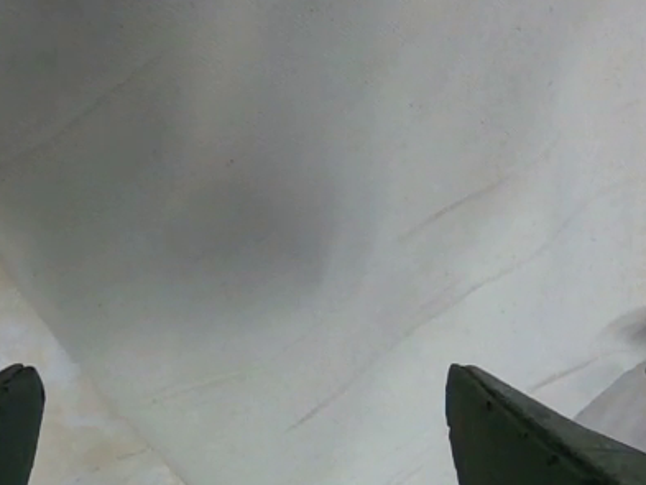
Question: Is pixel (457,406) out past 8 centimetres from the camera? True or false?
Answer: True

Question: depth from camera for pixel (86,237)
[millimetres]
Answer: 175 millimetres

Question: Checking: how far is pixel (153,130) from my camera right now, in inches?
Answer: 6.6 inches

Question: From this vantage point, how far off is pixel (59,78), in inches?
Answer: 5.9 inches

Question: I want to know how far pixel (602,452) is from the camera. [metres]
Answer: 0.099 metres

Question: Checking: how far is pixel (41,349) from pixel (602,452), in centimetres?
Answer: 14.5 centimetres

